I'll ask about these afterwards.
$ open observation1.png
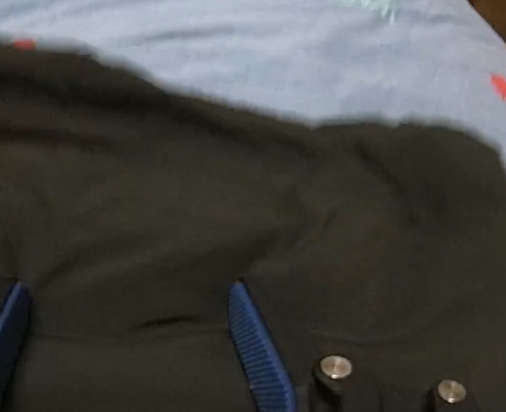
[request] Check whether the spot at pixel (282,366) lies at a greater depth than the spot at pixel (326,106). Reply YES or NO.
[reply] NO
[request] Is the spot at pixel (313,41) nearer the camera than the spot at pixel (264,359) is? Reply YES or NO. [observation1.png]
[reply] NO
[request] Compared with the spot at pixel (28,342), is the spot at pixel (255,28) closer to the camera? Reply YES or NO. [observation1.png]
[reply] NO
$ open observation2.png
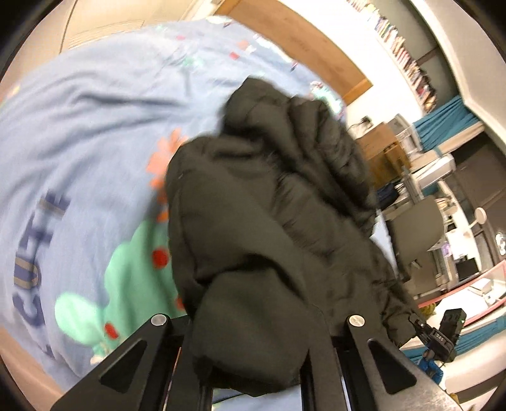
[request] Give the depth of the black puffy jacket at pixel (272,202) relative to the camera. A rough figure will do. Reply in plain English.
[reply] From where the picture was taken, the black puffy jacket at pixel (272,202) is about 249 mm away.
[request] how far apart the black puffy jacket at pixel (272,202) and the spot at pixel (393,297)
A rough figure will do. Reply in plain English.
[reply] The 3D distance between the black puffy jacket at pixel (272,202) and the spot at pixel (393,297) comes to 371 mm.
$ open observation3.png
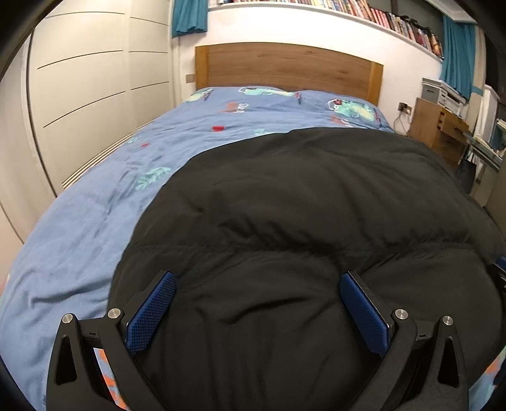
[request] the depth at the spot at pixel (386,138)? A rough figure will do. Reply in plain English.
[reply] The depth at the spot at pixel (386,138) is 169 mm.
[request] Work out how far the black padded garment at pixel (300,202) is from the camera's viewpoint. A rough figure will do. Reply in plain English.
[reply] The black padded garment at pixel (300,202) is at a depth of 121 mm.
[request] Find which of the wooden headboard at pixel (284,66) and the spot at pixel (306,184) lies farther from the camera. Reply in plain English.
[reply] Between the wooden headboard at pixel (284,66) and the spot at pixel (306,184), the one lying at greater depth is the wooden headboard at pixel (284,66).
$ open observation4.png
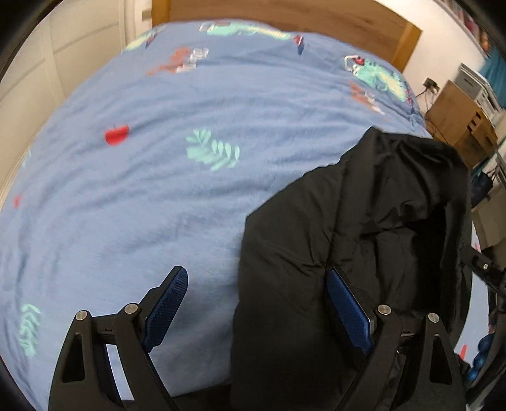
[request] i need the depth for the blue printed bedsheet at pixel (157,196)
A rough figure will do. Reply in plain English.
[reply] The blue printed bedsheet at pixel (157,196) is at a depth of 196 mm.
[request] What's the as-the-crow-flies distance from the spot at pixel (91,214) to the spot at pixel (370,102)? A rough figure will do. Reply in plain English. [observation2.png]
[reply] The vector from the spot at pixel (91,214) to the spot at pixel (370,102) has a length of 2288 mm.
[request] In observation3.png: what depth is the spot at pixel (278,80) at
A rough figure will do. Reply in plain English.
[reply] The depth of the spot at pixel (278,80) is 1277 mm.
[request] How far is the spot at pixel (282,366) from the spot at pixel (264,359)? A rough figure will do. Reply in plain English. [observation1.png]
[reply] The distance separating the spot at pixel (282,366) and the spot at pixel (264,359) is roughly 7 mm.
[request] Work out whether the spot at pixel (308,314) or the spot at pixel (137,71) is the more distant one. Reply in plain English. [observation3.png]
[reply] Of the spot at pixel (308,314) and the spot at pixel (137,71), the one with the larger depth is the spot at pixel (137,71).
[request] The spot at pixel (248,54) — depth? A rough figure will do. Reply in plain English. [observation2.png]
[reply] The spot at pixel (248,54) is at a depth of 772 mm.
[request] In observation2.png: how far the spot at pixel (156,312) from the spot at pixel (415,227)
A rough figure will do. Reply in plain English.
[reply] The spot at pixel (156,312) and the spot at pixel (415,227) are 1539 mm apart.
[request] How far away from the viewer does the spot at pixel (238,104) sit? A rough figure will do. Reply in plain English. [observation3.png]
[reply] The spot at pixel (238,104) is at a depth of 913 mm.
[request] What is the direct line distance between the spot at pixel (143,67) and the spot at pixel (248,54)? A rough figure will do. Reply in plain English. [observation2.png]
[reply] The segment joining the spot at pixel (143,67) and the spot at pixel (248,54) has a length of 778 mm.
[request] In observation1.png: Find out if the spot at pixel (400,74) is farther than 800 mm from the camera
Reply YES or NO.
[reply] NO
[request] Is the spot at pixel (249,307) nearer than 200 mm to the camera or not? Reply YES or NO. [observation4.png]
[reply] YES
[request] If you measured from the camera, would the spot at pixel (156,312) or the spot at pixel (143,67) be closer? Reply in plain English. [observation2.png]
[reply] When the spot at pixel (156,312) and the spot at pixel (143,67) are compared by distance to the camera, the closer is the spot at pixel (156,312).
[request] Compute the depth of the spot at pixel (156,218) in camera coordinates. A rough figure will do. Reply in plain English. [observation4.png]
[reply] Along the camera's viewing axis, the spot at pixel (156,218) is 183 mm out.
